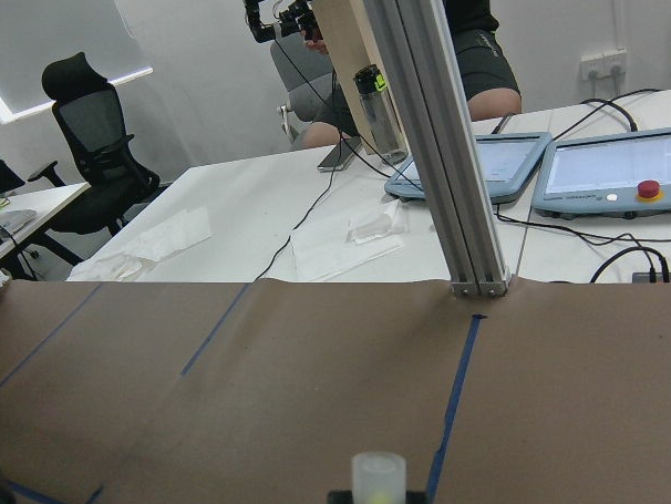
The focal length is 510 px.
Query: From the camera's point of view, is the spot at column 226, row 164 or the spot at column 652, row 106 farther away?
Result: spot at column 226, row 164
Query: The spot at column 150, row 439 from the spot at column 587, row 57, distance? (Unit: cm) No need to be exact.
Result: 229
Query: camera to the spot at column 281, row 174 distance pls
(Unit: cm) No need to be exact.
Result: 146
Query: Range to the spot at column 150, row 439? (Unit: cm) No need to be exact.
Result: 66
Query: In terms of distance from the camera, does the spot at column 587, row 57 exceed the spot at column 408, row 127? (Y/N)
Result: Y
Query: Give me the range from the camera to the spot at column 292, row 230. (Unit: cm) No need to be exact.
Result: 117
